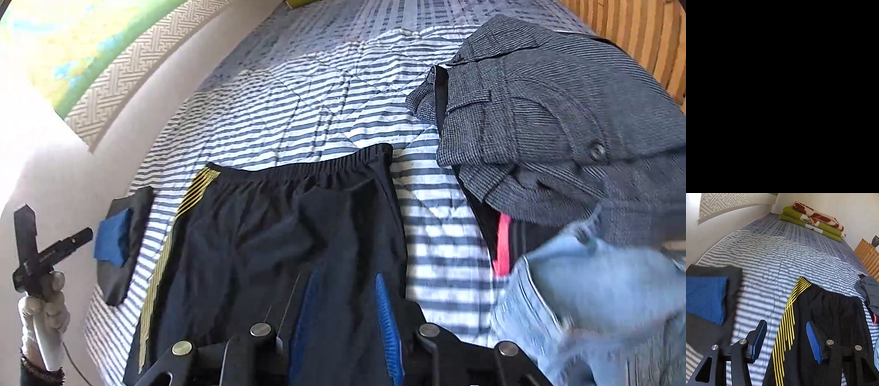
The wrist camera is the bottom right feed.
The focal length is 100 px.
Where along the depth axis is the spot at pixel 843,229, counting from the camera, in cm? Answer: roughly 109.8 cm
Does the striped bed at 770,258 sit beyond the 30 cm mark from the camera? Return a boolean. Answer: true
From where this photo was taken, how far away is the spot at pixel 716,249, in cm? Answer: roughly 45.0 cm
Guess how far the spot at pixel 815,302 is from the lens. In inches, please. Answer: roughly 13.7 in
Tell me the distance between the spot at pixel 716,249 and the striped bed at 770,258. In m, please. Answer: roughly 0.331 m
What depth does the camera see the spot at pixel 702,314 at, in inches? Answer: roughly 8.7 in
